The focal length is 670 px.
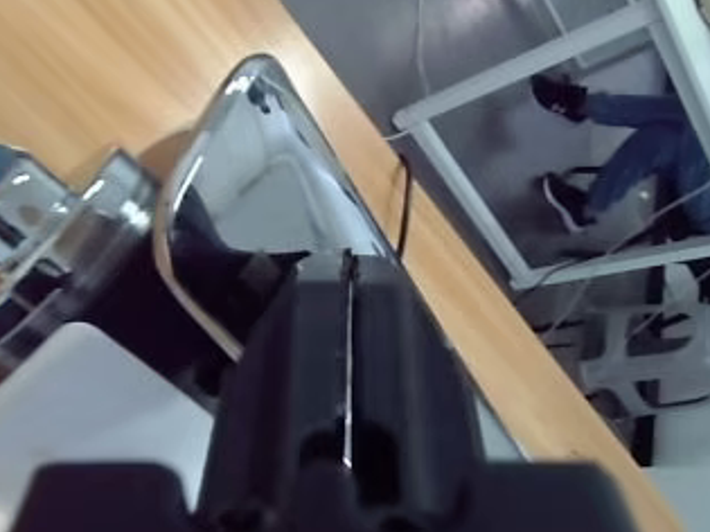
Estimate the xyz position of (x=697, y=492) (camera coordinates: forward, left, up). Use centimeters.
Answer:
(238.7, -120.9, -80.3)

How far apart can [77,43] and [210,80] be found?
90 millimetres

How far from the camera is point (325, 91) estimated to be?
20.56 inches

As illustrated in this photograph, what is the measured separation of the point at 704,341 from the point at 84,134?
2.473m

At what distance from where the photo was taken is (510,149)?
2.463 m

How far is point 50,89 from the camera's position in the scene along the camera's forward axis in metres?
0.347

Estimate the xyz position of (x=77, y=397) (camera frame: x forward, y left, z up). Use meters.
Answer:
(0.114, 0.049, -0.023)

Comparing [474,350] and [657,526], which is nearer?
[474,350]

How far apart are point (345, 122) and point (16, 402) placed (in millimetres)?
444

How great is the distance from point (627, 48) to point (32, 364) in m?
3.403

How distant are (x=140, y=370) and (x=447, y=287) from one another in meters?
0.486

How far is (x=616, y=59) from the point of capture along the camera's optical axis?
3147mm

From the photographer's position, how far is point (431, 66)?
2.226 metres

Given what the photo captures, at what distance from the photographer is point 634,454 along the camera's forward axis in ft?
8.586

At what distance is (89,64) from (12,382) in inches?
11.73

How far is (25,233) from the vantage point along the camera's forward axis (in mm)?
135

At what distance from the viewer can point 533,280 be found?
228.0cm

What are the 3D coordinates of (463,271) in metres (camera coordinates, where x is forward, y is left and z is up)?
(0.614, -0.098, -0.006)

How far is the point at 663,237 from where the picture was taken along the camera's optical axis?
220.4 cm
